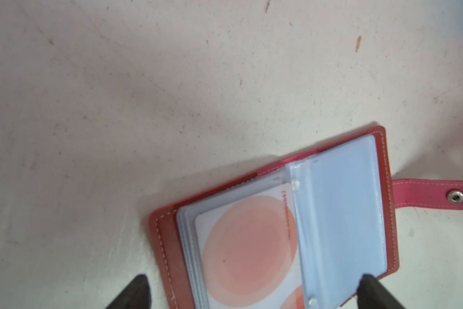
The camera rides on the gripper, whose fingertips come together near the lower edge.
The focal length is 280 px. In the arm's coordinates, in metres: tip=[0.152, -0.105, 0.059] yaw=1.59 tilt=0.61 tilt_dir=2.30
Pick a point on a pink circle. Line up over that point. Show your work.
Pink circle: pixel (253, 241)
Where the gripper would land: (209, 244)
Gap right in the image ≈ 0.022 m
Gap up in the image ≈ -0.003 m
Image right, in the arm's axes = (cos(yaw), sin(yaw)) = (cos(1.59), sin(1.59)) = (-0.019, 1.000)
Image up, in the arm's axes = (-sin(yaw), cos(yaw)) = (-1.000, -0.019)
Move = gap right * image right + gap up * image up = 0.022 * (-0.019, 1.000) + (-0.003) * (-1.000, -0.019) = (0.003, 0.022) m
New position = tip + move = (0.152, -0.105) + (0.003, 0.022) = (0.155, -0.083) m
Distance to move = sqrt(0.003^2 + 0.022^2) = 0.022 m
Lined up before moving (within 0.02 m)? 0.022 >= 0.02, so no
